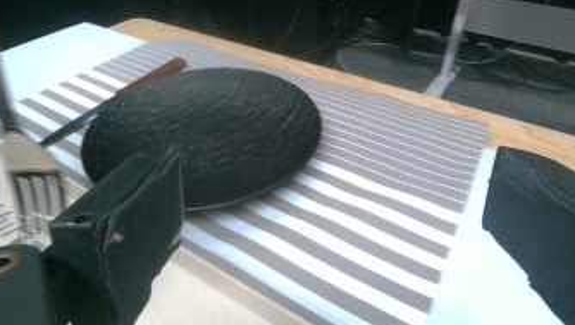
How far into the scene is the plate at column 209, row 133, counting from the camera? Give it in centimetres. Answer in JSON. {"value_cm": 34.6}
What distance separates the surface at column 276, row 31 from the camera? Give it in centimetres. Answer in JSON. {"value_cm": 157.3}
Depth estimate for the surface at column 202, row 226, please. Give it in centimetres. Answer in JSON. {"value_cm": 27.6}
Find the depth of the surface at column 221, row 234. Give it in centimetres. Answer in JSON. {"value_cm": 27.1}
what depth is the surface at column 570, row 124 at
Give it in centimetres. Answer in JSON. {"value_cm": 140.0}
